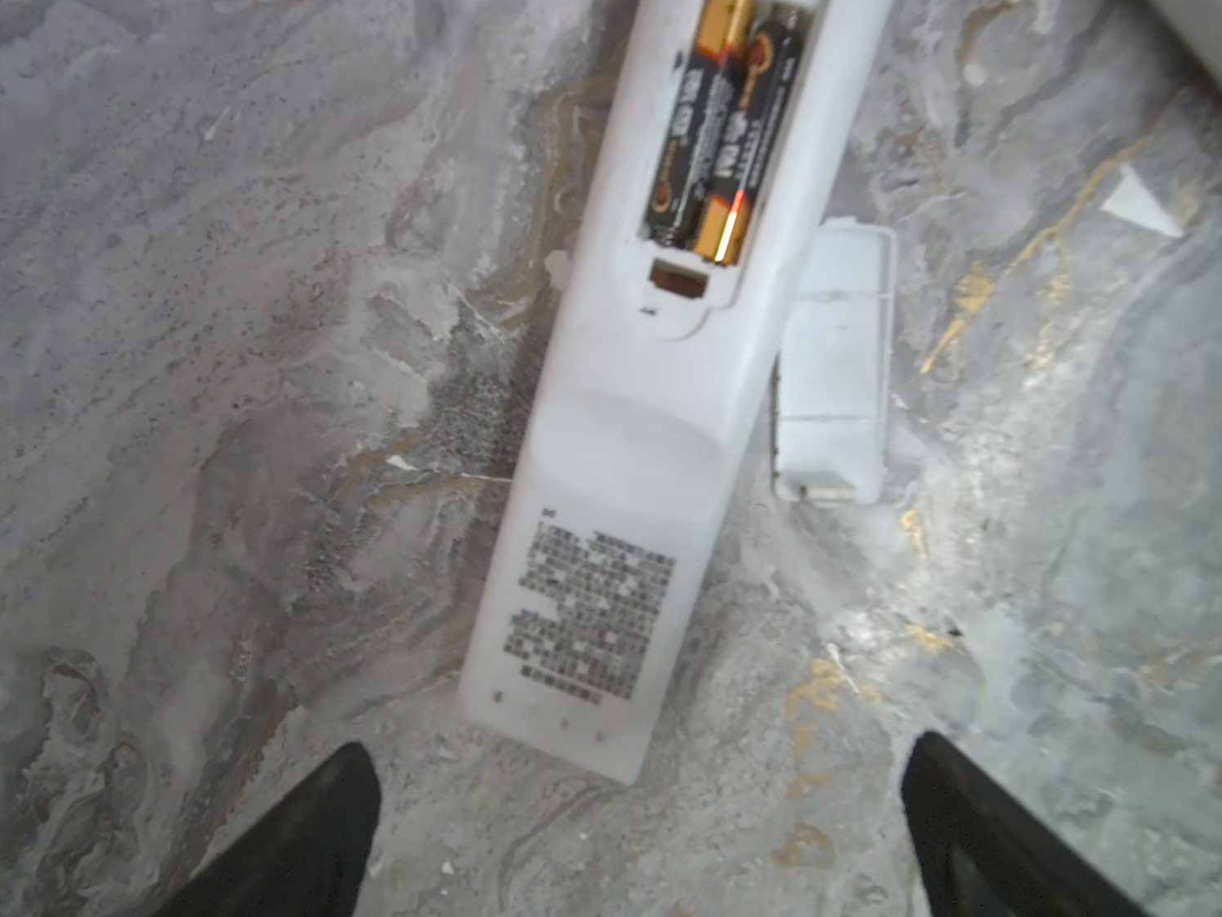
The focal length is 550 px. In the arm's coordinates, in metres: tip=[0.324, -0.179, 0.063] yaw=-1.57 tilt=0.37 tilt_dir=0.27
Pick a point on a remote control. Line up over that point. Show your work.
Remote control: pixel (636, 456)
Going straight down, the gripper lands at: (648, 670)
Gap right in the image ≈ -0.002 m
Gap up in the image ≈ 0.047 m
Image right, in the arm's axes = (cos(yaw), sin(yaw)) = (cos(-1.57), sin(-1.57)) = (0.001, -1.000)
Image up, in the arm's axes = (-sin(yaw), cos(yaw)) = (1.000, 0.001)
Move = gap right × image right + gap up × image up = -0.002 × (0.001, -1.000) + 0.047 × (1.000, 0.001) = (0.047, 0.002) m
Target = tip + move = (0.324, -0.179) + (0.047, 0.002) = (0.371, -0.177) m
Length of the move = √(0.047² + 0.002²) = 0.047 m
Already lined up (within 0.02 m)? 0.047 ≥ 0.02, so no
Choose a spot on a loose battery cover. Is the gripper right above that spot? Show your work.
Loose battery cover: pixel (834, 372)
Going straight down, the gripper lands at: (648, 670)
Gap right in the image ≈ 0.044 m
Gap up in the image ≈ 0.064 m
Image right, in the arm's axes = (cos(yaw), sin(yaw)) = (cos(-1.57), sin(-1.57)) = (0.001, -1.000)
Image up, in the arm's axes = (-sin(yaw), cos(yaw)) = (1.000, 0.001)
Move = gap right × image right + gap up × image up = 0.044 × (0.001, -1.000) + 0.064 × (1.000, 0.001) = (0.064, -0.044) m
Target = tip + move = (0.324, -0.179) + (0.064, -0.044) = (0.388, -0.223) m
Length of the move = √(0.064² + (-0.044)²) = 0.078 m
Lined up (within 0.02 m)? 0.078 ≥ 0.02, so no
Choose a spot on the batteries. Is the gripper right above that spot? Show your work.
Batteries: pixel (719, 107)
Going straight down, the gripper lands at: (648, 670)
Gap right in the image ≈ 0.015 m
Gap up in the image ≈ 0.113 m
Image right, in the arm's axes = (cos(yaw), sin(yaw)) = (cos(-1.57), sin(-1.57)) = (0.001, -1.000)
Image up, in the arm's axes = (-sin(yaw), cos(yaw)) = (1.000, 0.001)
Move = gap right × image right + gap up × image up = 0.015 × (0.001, -1.000) + 0.113 × (1.000, 0.001) = (0.113, -0.015) m
Target = tip + move = (0.324, -0.179) + (0.113, -0.015) = (0.437, -0.194) m
Length of the move = √(0.113² + (-0.015)²) = 0.114 m
Lined up (within 0.02 m)? 0.114 ≥ 0.02, so no
